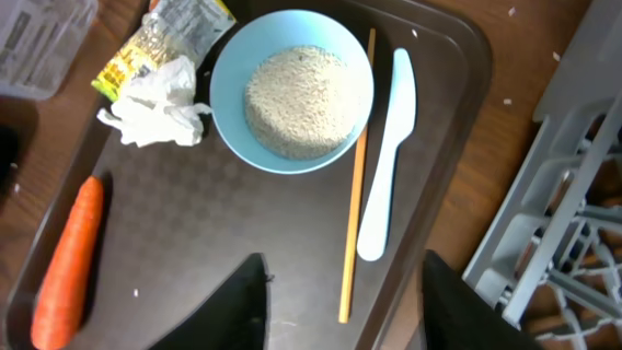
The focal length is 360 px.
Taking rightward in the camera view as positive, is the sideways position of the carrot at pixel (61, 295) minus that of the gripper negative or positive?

negative

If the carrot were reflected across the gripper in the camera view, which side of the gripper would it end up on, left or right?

right

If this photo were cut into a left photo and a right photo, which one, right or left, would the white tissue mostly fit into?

left

